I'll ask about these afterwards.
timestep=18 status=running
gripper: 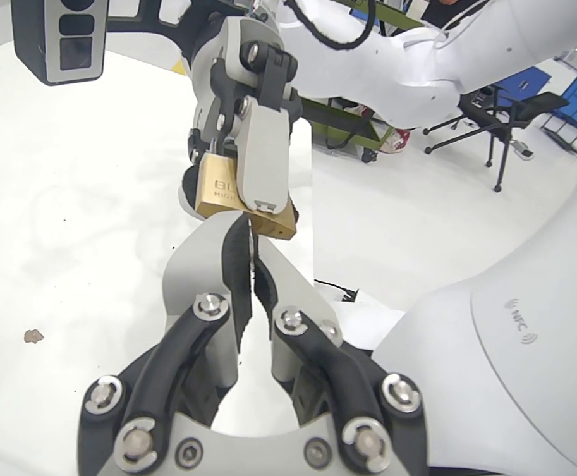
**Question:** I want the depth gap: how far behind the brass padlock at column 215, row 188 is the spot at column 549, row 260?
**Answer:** 12.1 cm

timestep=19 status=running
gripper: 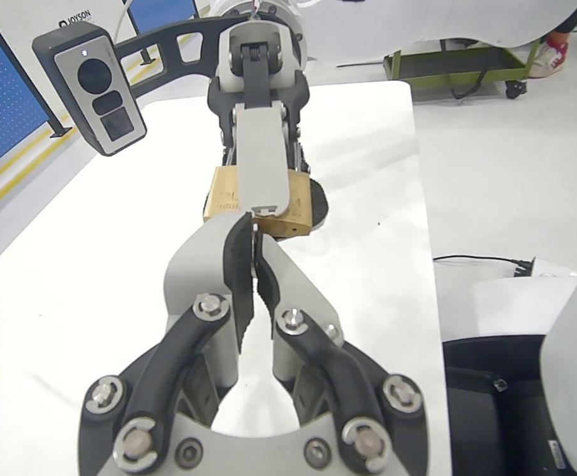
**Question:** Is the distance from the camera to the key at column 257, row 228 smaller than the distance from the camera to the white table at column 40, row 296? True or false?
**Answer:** true

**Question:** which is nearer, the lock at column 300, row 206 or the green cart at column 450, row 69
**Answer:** the lock

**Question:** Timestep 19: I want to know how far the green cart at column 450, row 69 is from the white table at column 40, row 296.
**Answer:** 200.8 cm

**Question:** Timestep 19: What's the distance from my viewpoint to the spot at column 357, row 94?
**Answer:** 57.7 cm

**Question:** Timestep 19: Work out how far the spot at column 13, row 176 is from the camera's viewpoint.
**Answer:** 185.0 cm

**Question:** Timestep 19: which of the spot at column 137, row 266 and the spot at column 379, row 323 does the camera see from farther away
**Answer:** the spot at column 137, row 266

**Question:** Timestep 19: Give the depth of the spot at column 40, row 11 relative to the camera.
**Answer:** 194.1 cm

